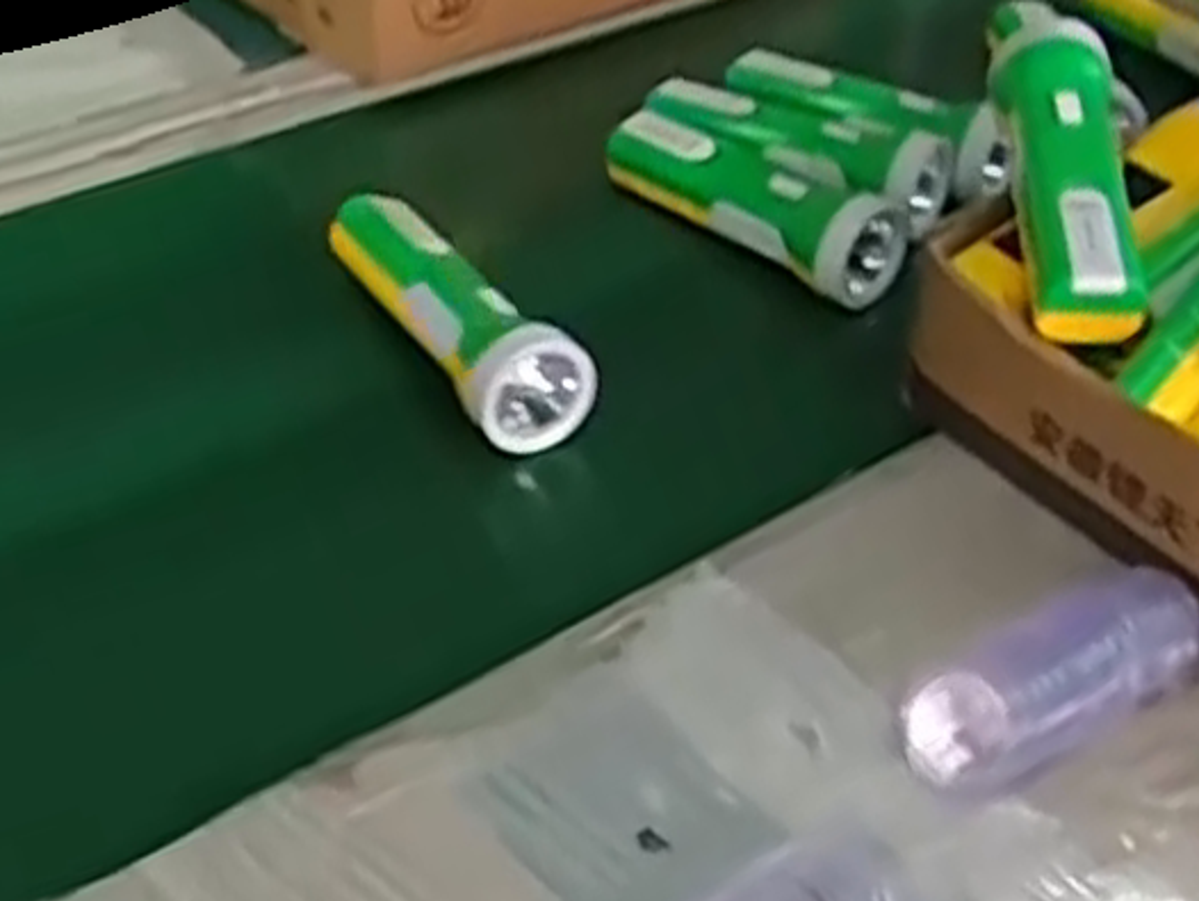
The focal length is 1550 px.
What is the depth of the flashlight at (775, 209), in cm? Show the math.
Endpoints: (619, 122), (898, 271)
Real span ~ 16.0 cm
Apparent span = sqrt((898 - 619)**2 + (271 - 122)**2) = 316 px
Distance = focal length * real span / apparent span = 1550 * 16.0 / 316 = 78.5 cm
